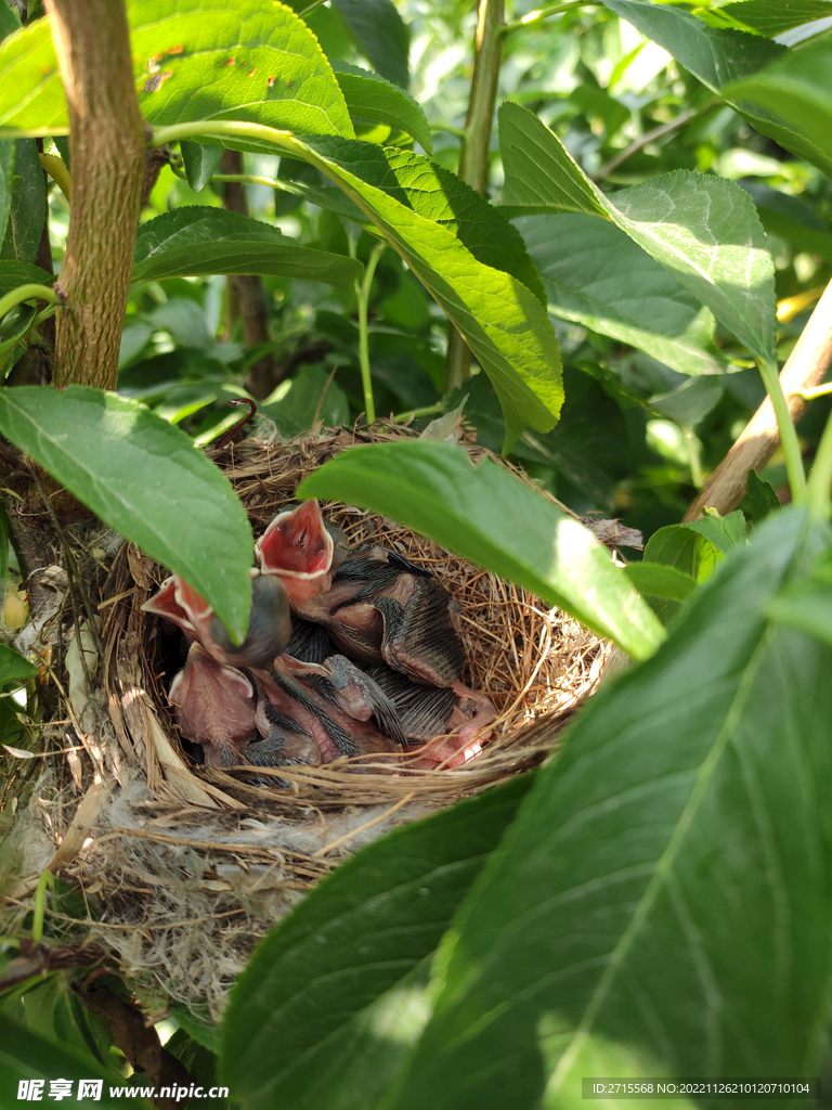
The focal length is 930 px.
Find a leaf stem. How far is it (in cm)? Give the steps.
Pixel: (364, 330)
Edge pixels: (368, 423), (375, 243)
Size in pixels = sqrt((375 - 368)**2 + (423 - 243)**2) = 180 px
True size ~ 3.6 cm
Depth = focal length * true size / size in pixels = 930 * 3.6 / 180 = 18.6 cm
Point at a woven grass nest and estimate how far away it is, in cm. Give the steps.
Pixel: (228, 826)
Edge pixels: (18, 902), (524, 479)
Size in pixels = sqrt((524 - 18)**2 + (902 - 479)**2) = 660 px
True size ~ 9.8 cm
Depth = focal length * true size / size in pixels = 930 * 9.8 / 660 = 13.8 cm
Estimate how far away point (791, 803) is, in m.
0.081
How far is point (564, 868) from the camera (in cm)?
8.2
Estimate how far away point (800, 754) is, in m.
0.081
